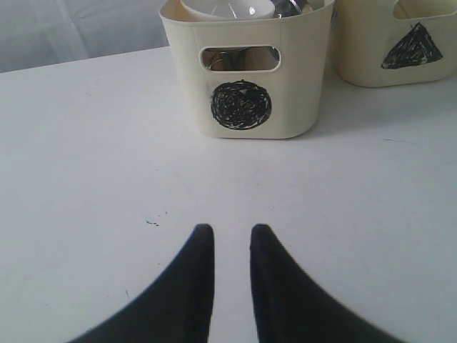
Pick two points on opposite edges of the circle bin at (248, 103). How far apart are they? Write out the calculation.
Actual size ≈ 16.0 cm
Edge pixels: (176, 69), (323, 69)
Size in the image = 323 - 176 = 147 px
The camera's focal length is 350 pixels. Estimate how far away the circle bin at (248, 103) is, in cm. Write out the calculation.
Depth = focal length × actual size / size in the image = 350 × 16.0 / 147 = 38.1 cm
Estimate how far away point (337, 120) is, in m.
0.460
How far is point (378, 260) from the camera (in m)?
0.294
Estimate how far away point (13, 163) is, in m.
0.460
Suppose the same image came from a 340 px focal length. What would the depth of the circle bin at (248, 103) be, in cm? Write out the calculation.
Depth = focal length × actual size / size in the image = 340 × 16.0 / 147 = 37.0 cm
